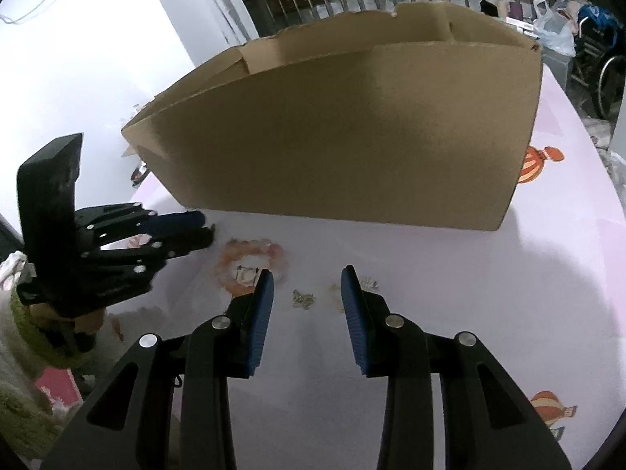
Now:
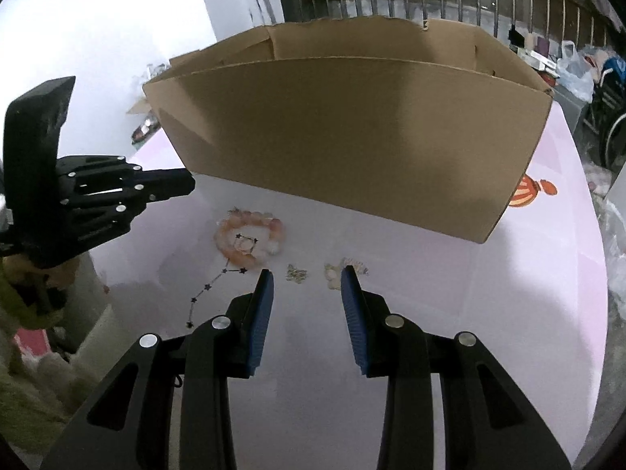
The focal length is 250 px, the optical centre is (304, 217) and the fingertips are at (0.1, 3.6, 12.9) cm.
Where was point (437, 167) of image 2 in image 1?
[433, 156]
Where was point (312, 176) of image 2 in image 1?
[304, 191]
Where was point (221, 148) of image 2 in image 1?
[210, 178]
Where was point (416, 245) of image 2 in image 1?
[425, 246]
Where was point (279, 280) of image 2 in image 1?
[285, 305]
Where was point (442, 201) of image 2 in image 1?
[443, 192]
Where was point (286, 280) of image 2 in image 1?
[293, 307]
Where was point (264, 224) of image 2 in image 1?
[262, 252]
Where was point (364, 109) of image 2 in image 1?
[345, 108]
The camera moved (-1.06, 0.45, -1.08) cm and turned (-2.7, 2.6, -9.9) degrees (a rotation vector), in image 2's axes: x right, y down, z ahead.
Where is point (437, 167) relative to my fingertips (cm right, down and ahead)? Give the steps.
Same point in image 1: (433, 156)
Lens distortion: too large to triangulate
Depth: about 11.6 cm
Right of the camera: about 7.0 cm
Down from the camera: about -2.6 cm
Offset = (right, down, depth) - fingertips = (7.0, -2.6, 11.6) - (0.1, 3.6, 12.9) = (6.9, -6.2, -1.3) cm
Between the fingers? no
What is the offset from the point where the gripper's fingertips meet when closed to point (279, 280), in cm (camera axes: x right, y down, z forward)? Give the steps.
Same point in image 1: (285, 305)
Lens distortion: small
Corrected for the turn = (285, 305) rotated by (2.7, -2.6, 9.9) degrees = (260, 287)
Shift in x = 260 - 279 = -19 px
Pixels from centre = 260 - 304 = -44 px
Depth = (focal length * move right - pixels from centre * move ahead) / shift = (250 * (-1.06) - (-44) * (-1.08)) / (-19) = (-265 - 47.52) / (-19) = -312.52 / (-19) = 16.4 cm
Right of the camera: about -1.7 cm
Down from the camera: about 4.3 cm
Offset = (right, down, depth) - fingertips = (-1.7, 4.3, 16.4) - (0.1, 3.6, 12.9) = (-1.8, 0.7, 3.5) cm
Between the fingers? no
